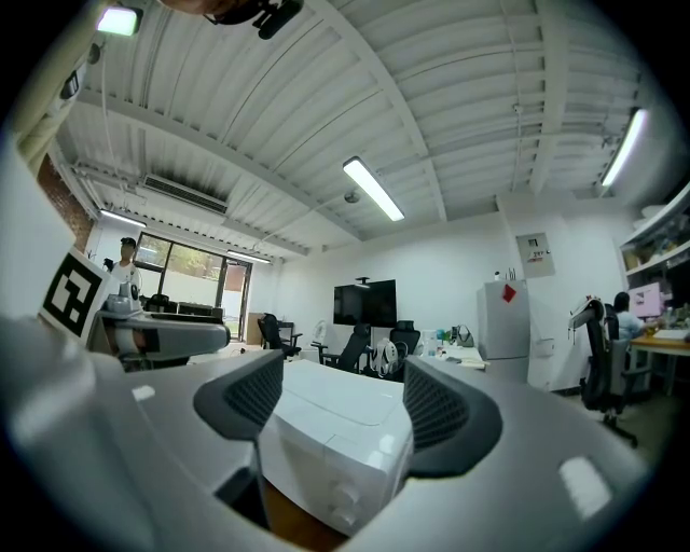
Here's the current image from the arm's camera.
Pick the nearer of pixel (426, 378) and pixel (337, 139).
Pixel (426, 378).
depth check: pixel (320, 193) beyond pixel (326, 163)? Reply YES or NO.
YES.
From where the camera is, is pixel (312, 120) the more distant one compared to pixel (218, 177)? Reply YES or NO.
NO.
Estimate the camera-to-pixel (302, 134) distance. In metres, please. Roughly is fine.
About 1.6 m.
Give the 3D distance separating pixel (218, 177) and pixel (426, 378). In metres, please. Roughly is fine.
About 3.3 m.
